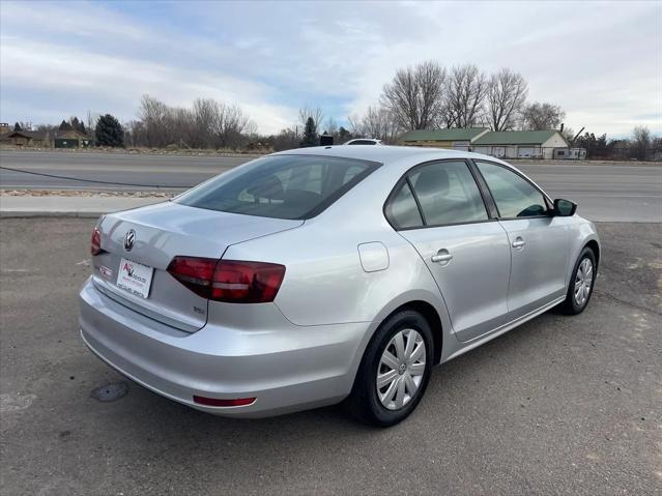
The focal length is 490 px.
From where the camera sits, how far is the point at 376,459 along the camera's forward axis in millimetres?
2662

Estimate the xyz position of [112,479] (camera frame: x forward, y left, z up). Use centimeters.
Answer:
(246, 109, -115)

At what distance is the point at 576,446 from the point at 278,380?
5.83ft

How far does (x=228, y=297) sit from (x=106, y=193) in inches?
466

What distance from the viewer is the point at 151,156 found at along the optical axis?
36076 mm

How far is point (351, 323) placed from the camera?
2.53 meters

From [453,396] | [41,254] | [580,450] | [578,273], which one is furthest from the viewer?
[41,254]

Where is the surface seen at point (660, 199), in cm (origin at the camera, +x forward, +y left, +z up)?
(1594, -1063, 157)

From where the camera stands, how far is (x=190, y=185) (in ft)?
54.1

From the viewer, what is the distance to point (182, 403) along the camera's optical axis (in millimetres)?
2337

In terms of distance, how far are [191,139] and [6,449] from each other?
234 feet

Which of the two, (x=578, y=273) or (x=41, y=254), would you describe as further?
(x=41, y=254)

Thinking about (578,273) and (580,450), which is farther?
(578,273)

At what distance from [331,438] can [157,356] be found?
43.9 inches

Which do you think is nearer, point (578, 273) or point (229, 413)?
point (229, 413)

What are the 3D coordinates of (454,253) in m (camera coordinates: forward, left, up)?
(3.14, -0.78, -0.03)

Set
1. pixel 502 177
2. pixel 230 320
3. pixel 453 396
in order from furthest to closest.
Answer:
1. pixel 502 177
2. pixel 453 396
3. pixel 230 320

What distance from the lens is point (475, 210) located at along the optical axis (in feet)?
11.6

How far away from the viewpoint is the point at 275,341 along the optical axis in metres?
2.29

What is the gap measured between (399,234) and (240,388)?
48.6 inches

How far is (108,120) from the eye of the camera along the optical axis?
211 ft

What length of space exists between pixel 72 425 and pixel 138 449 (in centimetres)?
52

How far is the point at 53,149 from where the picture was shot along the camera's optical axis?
47.6 meters
